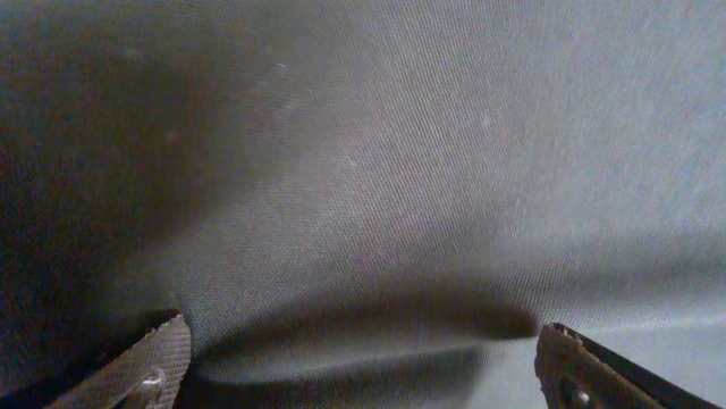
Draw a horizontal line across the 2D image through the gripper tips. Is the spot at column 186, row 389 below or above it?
below
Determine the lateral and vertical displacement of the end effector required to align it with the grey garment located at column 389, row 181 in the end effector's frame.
8 mm right; 34 mm up
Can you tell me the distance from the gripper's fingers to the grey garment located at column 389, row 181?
42 mm
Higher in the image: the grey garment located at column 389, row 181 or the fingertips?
the grey garment located at column 389, row 181
